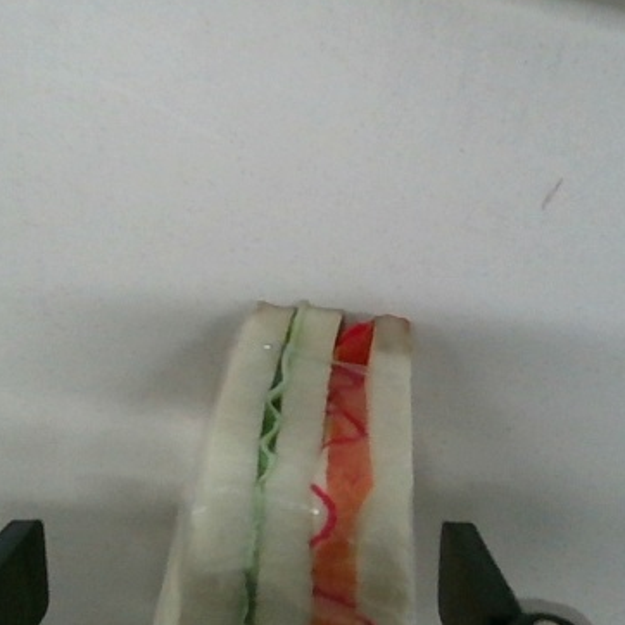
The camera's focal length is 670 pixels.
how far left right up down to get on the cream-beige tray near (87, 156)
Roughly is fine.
left by 0.05 m / up by 0.09 m
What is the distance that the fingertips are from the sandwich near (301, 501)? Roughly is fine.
0.05 m
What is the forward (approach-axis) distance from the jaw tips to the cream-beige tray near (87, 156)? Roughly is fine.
0.04 m
